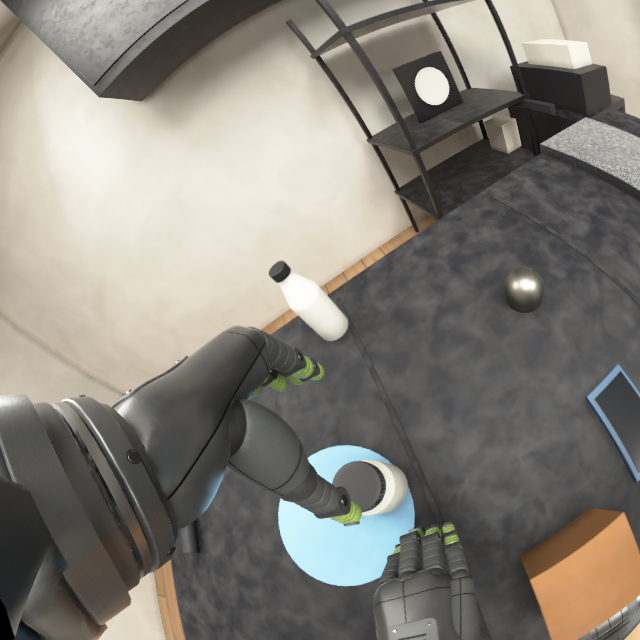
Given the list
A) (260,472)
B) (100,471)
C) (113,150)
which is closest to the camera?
(100,471)

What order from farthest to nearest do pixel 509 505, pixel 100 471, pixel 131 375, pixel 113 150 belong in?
pixel 131 375 > pixel 113 150 > pixel 509 505 > pixel 100 471

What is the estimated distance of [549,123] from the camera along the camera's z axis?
2.473 ft

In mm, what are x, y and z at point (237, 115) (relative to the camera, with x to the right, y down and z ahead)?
(-404, -1001, 1030)

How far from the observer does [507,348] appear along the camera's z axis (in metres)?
0.32

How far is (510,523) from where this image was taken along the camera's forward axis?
7.72 inches

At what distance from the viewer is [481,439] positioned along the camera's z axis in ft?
0.91

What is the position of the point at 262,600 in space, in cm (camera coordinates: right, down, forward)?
(-9.4, 46.0, 26.9)

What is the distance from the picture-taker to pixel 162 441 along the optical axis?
60 millimetres

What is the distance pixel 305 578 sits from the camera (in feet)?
0.90

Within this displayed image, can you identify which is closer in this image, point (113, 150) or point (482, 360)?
point (482, 360)

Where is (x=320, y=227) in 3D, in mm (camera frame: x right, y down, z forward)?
(3, -554, 1571)

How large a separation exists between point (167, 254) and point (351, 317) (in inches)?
53.94

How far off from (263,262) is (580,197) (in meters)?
1.57

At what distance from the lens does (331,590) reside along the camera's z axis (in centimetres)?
24.6

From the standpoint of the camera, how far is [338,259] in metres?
1.75

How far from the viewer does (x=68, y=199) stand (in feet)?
3.17

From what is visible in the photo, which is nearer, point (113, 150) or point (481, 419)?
point (481, 419)

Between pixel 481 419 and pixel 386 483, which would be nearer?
pixel 386 483

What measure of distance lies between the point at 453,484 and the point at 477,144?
1841 millimetres

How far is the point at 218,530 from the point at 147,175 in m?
1.52

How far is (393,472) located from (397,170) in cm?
161.5

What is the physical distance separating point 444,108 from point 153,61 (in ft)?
4.25
